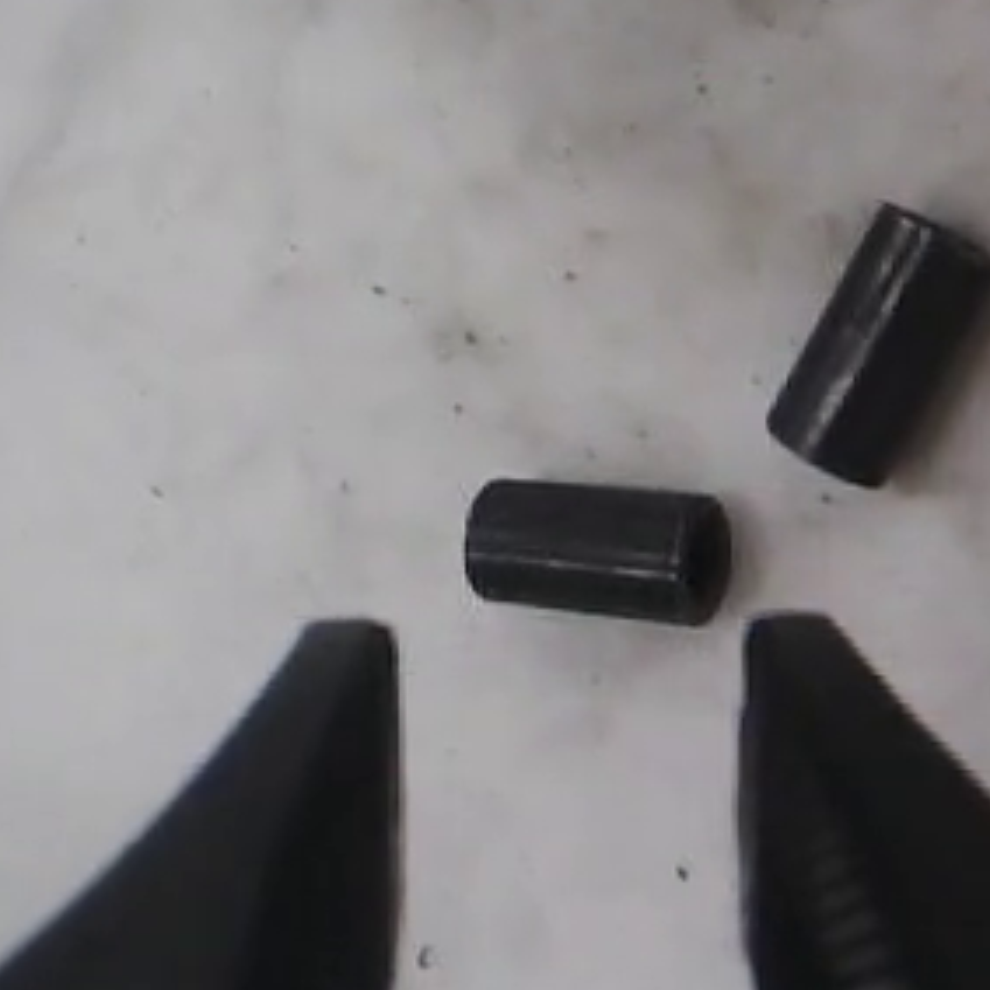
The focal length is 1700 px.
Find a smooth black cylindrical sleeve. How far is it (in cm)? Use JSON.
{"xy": [613, 550], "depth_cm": 22.7}
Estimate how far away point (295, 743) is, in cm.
9.5
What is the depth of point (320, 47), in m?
0.276
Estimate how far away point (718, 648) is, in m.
0.236
